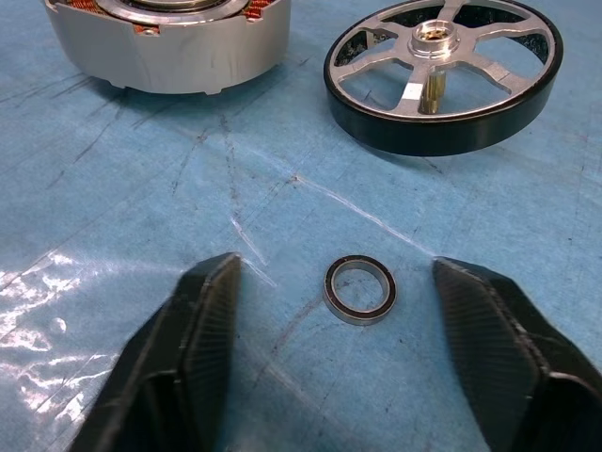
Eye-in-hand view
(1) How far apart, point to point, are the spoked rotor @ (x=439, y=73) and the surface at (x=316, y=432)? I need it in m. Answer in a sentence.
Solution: They're about 0.117 m apart.
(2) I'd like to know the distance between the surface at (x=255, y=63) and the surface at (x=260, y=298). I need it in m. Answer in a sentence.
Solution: I get 0.092 m.
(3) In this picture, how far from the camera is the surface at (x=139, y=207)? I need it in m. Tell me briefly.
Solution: Depth: 0.114 m.
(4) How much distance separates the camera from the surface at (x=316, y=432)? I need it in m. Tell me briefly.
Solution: Approximately 0.083 m.
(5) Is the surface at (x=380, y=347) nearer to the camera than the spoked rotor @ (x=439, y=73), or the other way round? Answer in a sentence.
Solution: The surface at (x=380, y=347) is closest.
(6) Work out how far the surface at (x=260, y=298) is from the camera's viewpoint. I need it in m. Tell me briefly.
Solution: Roughly 0.099 m from the viewpoint.
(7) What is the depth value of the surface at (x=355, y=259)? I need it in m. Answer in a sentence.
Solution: It's about 0.105 m away.
